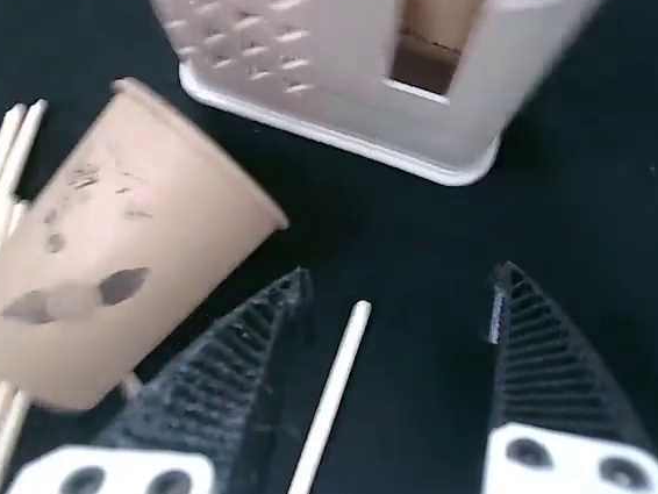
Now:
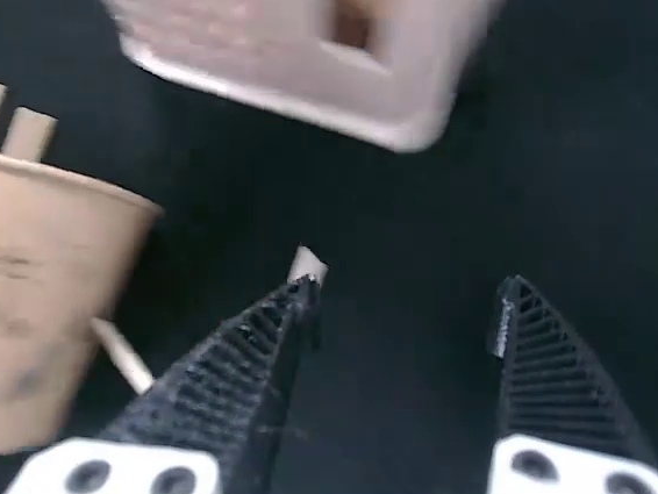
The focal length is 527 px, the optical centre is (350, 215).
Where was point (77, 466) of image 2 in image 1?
on the gripper
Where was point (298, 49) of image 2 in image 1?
[357, 78]
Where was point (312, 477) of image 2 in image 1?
out of view
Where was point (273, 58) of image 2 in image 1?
[330, 86]
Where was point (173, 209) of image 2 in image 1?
hidden
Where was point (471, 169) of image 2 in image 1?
[520, 209]
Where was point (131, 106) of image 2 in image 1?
hidden
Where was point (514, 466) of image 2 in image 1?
on the gripper
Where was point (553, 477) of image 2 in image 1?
on the gripper
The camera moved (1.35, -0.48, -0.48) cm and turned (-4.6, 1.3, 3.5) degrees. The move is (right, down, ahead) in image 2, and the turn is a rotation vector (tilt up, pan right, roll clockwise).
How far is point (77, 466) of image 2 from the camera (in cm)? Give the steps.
In image 1: it moves with the camera, so can't triangulate
Depth by eye ≈ 7.3 cm
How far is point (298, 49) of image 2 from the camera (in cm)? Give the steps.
In image 1: (357, 78)
Lens distortion: small
Without the rotation = (357, 78) rotated by (4.6, -1.3, -3.5) degrees = (335, 32)
Disparity in x = 335 - 298 = 37 px
Pixels from centre = 335 - 350 = -15 px
Depth = (focal length * move right - pixels from centre * move ahead) / disparity = (527 * 1.35 - (-15) * (-0.48)) / 37 = (711.45 - 7.2) / 37 = 704.25 / 37 = 19.0 cm
